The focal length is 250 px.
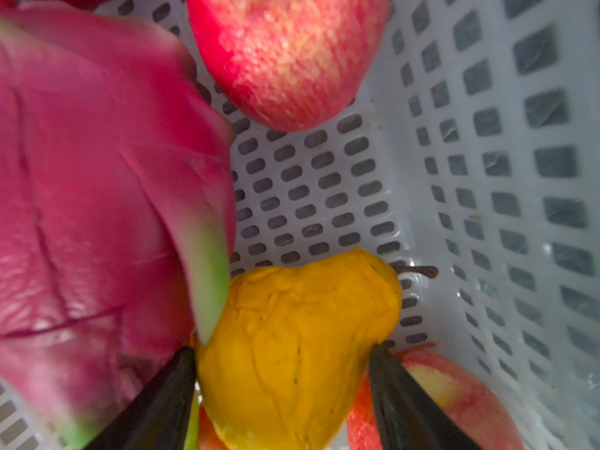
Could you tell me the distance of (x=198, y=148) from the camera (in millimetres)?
70

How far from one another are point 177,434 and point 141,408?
1.02 inches

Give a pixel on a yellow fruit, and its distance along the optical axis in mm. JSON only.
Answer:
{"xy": [299, 331], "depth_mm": 78}

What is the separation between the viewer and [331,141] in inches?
4.51

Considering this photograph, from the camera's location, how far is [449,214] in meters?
0.10

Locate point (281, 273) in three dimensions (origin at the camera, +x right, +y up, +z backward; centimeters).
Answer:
(-0.7, -1.6, -9.1)

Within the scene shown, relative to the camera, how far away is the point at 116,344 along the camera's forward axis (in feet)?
0.20

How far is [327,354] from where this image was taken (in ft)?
0.26

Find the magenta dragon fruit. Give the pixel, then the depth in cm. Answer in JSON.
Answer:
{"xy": [54, 195], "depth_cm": 4.9}

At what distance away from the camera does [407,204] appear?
11.5 centimetres

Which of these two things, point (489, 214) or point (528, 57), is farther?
point (489, 214)

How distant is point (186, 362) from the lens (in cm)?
8.1

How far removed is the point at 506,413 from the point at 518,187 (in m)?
0.09

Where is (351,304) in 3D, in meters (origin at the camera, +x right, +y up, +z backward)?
(0.017, -0.025, -0.087)

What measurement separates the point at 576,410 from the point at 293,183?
0.366ft

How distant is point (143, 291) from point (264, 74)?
0.06 metres

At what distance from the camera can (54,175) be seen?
0.160ft

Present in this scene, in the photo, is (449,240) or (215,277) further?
(449,240)

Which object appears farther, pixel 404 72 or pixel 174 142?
pixel 404 72
